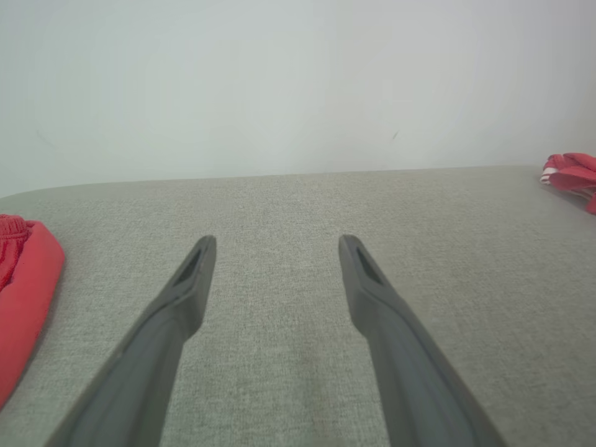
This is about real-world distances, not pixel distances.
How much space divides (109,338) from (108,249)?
0.093 metres

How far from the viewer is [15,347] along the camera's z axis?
0.453ft

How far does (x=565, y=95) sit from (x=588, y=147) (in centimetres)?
13.8

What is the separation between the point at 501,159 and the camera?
0.597m

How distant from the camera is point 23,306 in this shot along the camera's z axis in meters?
0.156

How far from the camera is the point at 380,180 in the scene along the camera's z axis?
0.367m

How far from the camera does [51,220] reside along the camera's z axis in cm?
27.0

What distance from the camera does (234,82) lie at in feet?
1.507

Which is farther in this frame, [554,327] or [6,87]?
[6,87]

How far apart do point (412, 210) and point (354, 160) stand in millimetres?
280

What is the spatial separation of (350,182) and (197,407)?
27.8cm

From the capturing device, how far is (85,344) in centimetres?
15.5

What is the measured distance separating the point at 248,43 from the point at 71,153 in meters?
0.340

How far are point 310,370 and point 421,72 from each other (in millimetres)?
508

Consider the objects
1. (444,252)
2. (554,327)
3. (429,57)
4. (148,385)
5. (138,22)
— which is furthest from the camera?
(429,57)

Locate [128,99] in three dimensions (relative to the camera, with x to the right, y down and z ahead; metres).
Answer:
(-0.262, -0.194, 0.445)

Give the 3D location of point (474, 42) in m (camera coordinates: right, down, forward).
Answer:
(0.277, -0.285, 0.487)

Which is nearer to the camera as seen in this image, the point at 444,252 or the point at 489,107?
the point at 444,252

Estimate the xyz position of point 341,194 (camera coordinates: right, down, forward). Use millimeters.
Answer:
(46, -30, 320)

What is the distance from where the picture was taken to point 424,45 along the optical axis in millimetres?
477

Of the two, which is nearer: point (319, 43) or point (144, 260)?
point (144, 260)

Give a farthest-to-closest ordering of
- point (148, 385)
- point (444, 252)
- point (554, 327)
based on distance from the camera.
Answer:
point (444, 252) > point (554, 327) > point (148, 385)

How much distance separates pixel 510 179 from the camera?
0.372m
